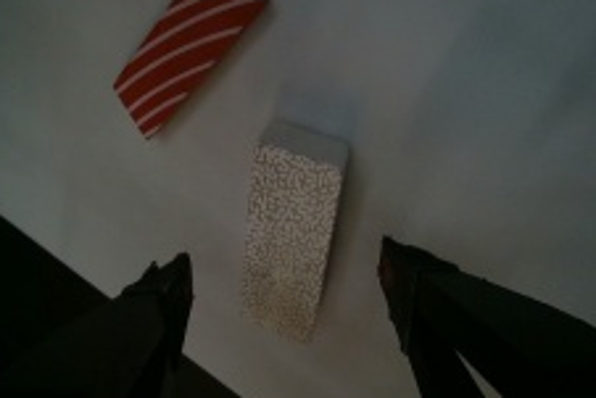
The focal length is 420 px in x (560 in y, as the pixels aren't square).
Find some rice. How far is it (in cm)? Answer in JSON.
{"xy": [294, 227], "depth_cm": 17.9}
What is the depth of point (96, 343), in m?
0.089
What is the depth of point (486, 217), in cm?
17.2
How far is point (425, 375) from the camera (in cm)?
11.6
